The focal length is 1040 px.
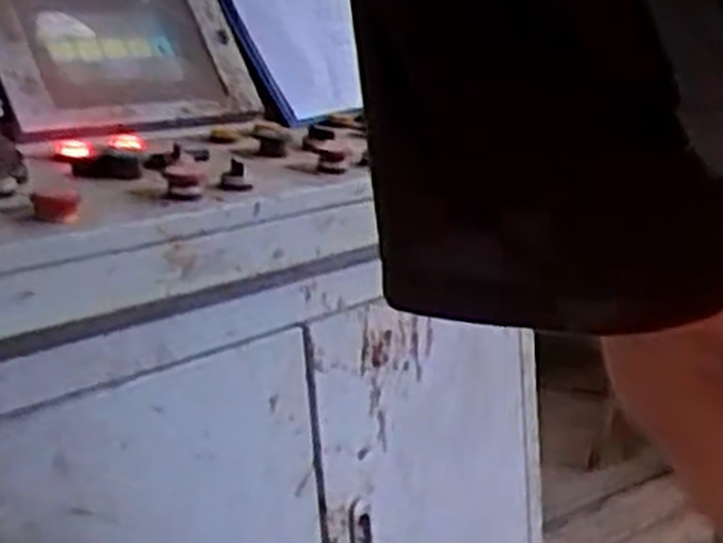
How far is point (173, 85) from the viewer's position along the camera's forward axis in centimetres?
118.1

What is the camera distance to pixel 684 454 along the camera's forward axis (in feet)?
1.334

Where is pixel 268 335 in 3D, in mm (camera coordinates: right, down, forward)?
(-88, 61, 993)

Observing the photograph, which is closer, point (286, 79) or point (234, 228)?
point (234, 228)

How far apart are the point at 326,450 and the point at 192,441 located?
0.163 meters

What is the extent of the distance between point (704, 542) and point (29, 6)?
64.30 inches

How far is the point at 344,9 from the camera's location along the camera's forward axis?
142.3 centimetres

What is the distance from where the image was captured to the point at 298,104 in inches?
50.59

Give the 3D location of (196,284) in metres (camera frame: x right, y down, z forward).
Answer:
(-0.137, 0.011, 0.866)

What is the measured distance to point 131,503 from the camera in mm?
883

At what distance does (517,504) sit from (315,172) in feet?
1.863

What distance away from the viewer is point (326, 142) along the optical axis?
109.6 cm

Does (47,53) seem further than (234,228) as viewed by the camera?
Yes

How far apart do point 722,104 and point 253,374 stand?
0.737 m

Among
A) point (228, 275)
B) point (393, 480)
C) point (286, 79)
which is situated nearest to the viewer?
point (228, 275)

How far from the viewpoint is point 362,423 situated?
1.077 m

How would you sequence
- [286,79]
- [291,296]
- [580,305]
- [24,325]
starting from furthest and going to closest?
1. [286,79]
2. [291,296]
3. [24,325]
4. [580,305]

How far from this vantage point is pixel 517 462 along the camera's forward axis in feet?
4.374

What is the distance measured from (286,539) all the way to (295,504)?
0.035 metres

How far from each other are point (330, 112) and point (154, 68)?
0.760 feet

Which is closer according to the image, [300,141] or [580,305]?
[580,305]

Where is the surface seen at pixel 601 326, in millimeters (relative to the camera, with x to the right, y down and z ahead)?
(88, 20, 376)

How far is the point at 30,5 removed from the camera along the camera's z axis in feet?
3.588
